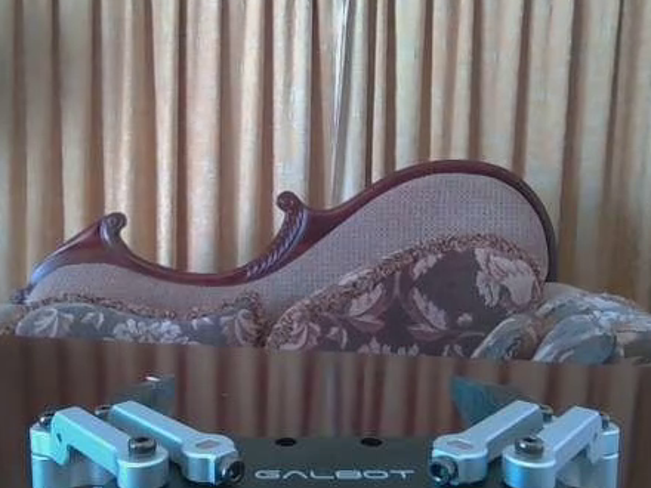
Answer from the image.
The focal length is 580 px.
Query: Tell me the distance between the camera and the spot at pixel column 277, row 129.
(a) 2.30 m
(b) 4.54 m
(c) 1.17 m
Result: a
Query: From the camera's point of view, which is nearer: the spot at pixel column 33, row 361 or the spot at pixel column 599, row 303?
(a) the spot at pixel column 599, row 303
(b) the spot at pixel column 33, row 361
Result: b
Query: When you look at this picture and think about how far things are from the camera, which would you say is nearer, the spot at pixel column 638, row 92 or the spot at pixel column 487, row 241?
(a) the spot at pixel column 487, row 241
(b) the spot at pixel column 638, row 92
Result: a
